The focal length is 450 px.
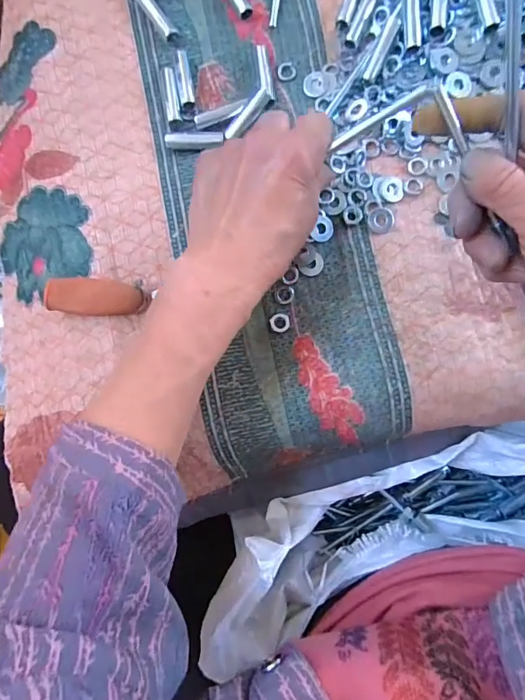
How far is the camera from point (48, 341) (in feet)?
1.089

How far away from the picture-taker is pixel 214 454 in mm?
316

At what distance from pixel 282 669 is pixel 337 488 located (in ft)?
0.479

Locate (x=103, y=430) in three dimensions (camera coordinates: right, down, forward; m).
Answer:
(-0.084, 0.043, 0.237)

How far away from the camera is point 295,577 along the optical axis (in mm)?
344

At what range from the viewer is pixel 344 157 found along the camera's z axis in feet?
1.070

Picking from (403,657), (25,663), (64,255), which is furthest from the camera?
(64,255)

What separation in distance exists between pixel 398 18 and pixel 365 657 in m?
0.407

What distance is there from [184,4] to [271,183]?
20.7 centimetres

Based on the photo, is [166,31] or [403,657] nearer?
[403,657]

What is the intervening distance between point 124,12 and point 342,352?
12.02 inches

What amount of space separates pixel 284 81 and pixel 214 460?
0.287 meters

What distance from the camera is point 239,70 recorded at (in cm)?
34.0

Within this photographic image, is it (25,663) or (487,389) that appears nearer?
(25,663)

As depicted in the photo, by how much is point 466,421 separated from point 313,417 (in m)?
0.108

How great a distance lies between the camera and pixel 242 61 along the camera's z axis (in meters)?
0.340

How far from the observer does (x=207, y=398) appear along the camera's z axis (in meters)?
0.311

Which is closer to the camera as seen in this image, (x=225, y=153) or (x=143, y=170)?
(x=225, y=153)

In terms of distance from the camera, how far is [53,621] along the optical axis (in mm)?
210

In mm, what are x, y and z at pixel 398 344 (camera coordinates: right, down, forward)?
(93, -3, 307)

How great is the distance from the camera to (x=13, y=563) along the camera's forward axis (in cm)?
22.3

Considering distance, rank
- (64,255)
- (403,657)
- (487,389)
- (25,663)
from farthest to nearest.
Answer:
(64,255) > (487,389) > (403,657) > (25,663)

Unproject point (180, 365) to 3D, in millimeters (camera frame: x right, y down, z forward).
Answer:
(-44, 8, 241)
